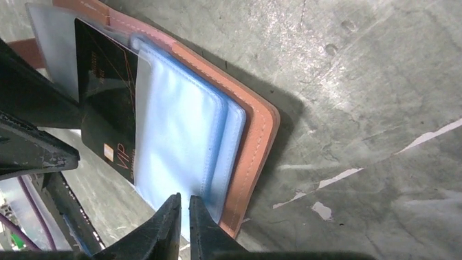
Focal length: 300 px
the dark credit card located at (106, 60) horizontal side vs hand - left
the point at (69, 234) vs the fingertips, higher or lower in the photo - lower
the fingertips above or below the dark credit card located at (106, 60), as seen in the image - below
